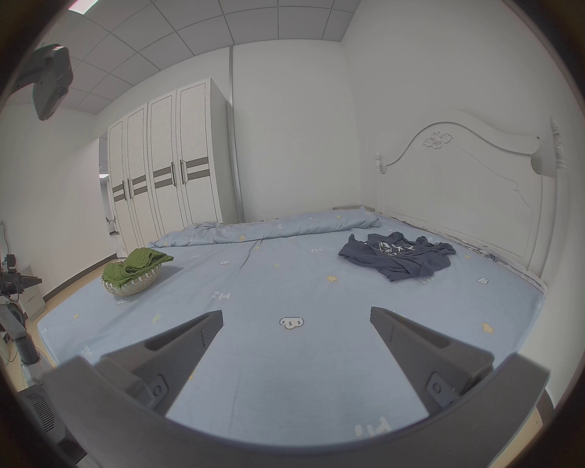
Given the spot at (396, 117) and the spot at (296, 168), return the one farther from the camera.
the spot at (296, 168)
What distance separates the spot at (207, 171) from the spot at (300, 152)?
roughly 1.08 m
Which is farther out, the spot at (251, 353) or the spot at (316, 189)?
the spot at (316, 189)
distance camera the spot at (293, 138)
roughly 1.71 m
The spot at (207, 171) vs the spot at (300, 152), which is nearer the lens?
the spot at (207, 171)
